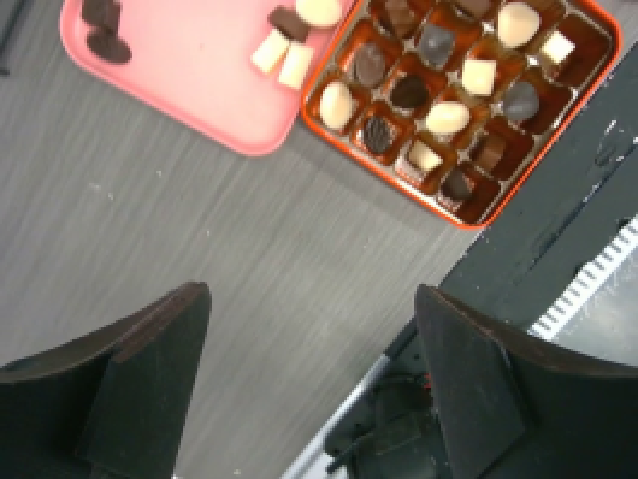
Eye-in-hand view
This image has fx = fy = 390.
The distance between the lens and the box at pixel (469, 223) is 0.326 m.
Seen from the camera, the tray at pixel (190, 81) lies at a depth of 0.351 m.
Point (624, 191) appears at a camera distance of 0.358 m.
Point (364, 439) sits 0.310 m from the camera.
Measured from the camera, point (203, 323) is 0.141 m away.
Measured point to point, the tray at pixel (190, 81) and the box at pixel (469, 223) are 0.274 m apart.
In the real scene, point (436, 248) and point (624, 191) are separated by 0.179 m, point to point.
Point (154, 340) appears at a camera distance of 0.096 m.
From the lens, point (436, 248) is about 0.380 m away.
